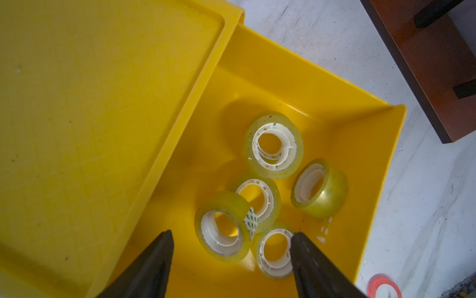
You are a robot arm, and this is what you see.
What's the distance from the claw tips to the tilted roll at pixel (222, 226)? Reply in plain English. The tilted roll at pixel (222, 226) sits 60 mm from the gripper's fingertips.
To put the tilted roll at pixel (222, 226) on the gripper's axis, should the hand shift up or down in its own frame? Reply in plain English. To aim directly at the tilted roll at pixel (222, 226), the end effector must shift, in its own frame, down.
